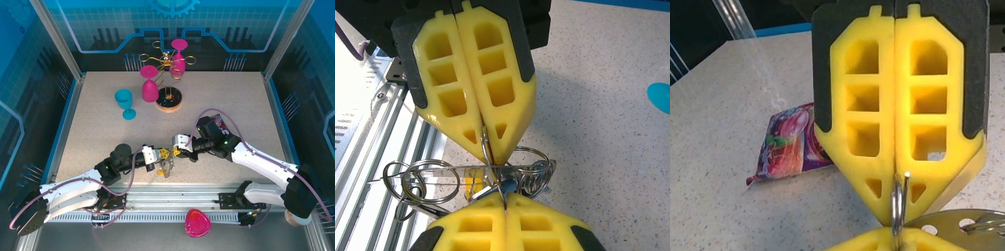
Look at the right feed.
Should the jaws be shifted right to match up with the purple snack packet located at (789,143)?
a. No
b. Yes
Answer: a.
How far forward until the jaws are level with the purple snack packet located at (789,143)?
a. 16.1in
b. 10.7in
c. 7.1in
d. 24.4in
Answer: b.
